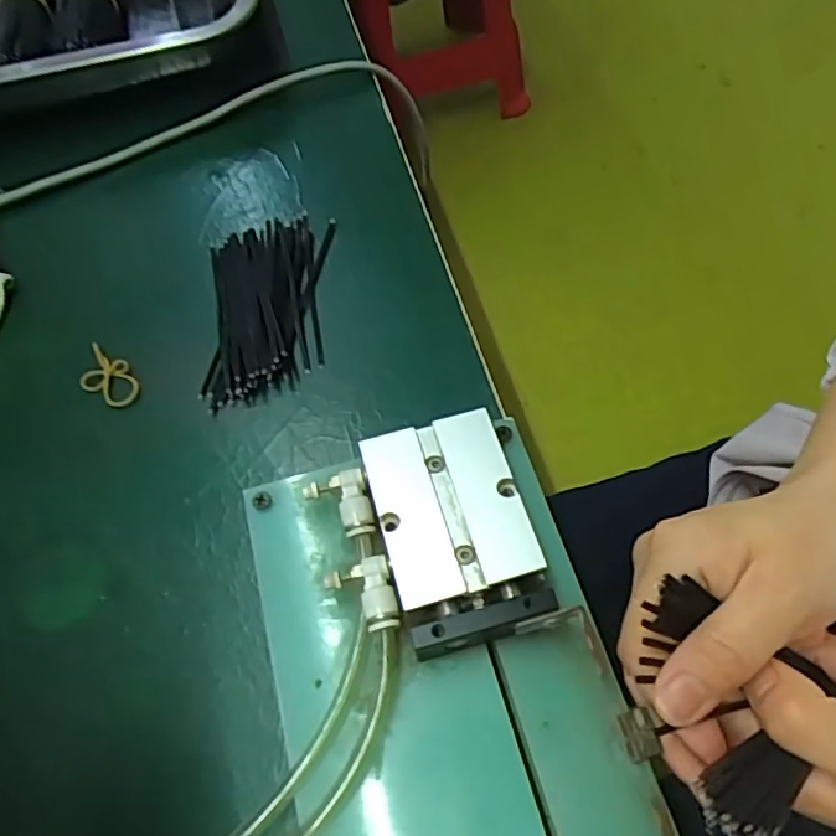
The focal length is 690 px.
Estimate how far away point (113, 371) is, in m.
0.330
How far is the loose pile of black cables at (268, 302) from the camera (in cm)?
34.6
